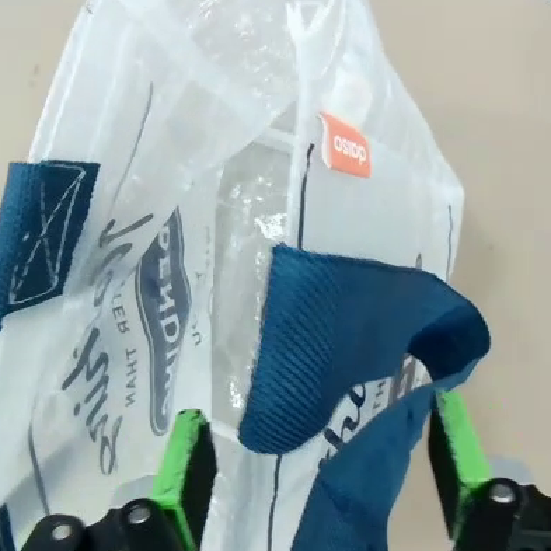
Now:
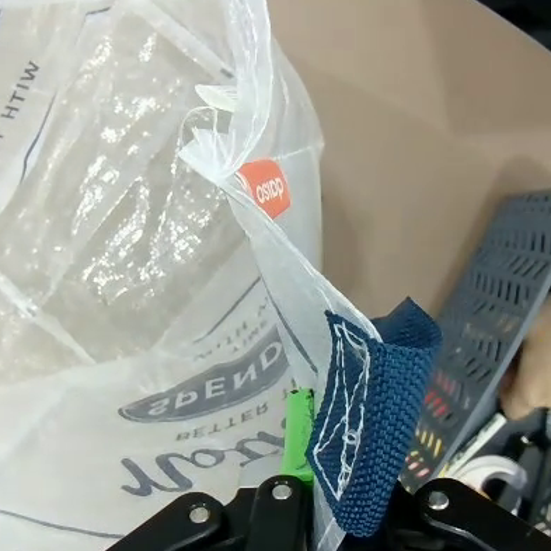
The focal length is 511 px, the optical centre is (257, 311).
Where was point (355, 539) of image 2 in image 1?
on the gripper
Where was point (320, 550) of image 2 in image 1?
on the gripper
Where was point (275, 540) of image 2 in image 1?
on the gripper
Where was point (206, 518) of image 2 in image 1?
on the gripper
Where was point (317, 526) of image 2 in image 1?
on the gripper
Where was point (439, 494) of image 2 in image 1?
on the gripper
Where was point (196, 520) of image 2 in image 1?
on the gripper
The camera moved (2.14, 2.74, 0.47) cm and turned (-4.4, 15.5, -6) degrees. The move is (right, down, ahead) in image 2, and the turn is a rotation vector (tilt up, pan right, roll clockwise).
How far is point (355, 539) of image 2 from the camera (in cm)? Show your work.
In image 1: it moves with the camera, so can't triangulate
Depth ≈ 9.2 cm
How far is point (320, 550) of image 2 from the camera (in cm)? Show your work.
In image 1: it moves with the camera, so can't triangulate
Depth ≈ 9.6 cm
